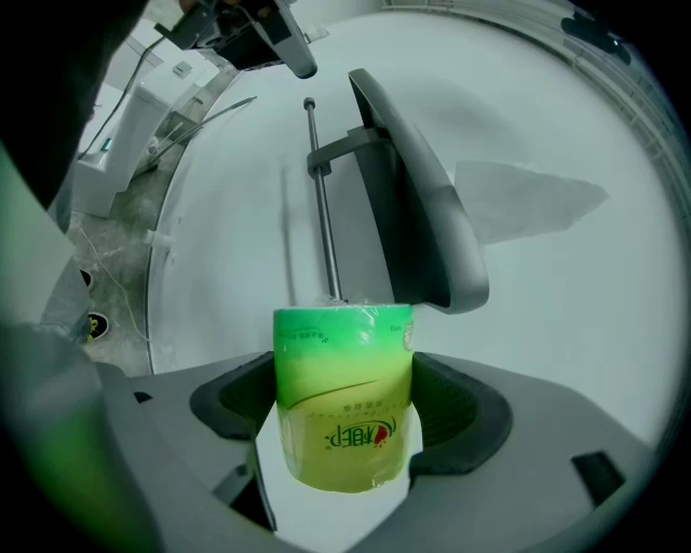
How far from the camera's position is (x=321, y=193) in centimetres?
12.8

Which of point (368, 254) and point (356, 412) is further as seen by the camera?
point (368, 254)

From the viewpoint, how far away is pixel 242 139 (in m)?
0.35

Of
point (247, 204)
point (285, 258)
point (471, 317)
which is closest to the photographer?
point (471, 317)

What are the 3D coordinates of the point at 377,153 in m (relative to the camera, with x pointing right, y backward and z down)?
(0.046, -0.195, -0.166)

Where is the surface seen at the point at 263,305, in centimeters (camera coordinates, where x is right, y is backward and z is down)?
(-11.8, -22.3, 4.8)

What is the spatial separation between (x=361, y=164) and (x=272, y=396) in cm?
26.1

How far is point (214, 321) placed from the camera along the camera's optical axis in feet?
0.85

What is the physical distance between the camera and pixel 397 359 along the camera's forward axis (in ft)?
0.21

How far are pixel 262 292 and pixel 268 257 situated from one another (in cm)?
5.3

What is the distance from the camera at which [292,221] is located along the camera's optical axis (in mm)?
227

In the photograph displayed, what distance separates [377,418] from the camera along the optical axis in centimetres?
5.4

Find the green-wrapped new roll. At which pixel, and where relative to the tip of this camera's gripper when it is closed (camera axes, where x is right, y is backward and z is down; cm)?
(343, 394), offset (0.7, 5.2, -0.5)

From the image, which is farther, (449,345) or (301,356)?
(449,345)

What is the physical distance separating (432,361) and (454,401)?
0.02 meters

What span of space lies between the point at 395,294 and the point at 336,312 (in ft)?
0.39

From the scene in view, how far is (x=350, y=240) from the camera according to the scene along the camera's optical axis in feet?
0.63

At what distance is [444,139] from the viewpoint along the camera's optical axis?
6.72 inches
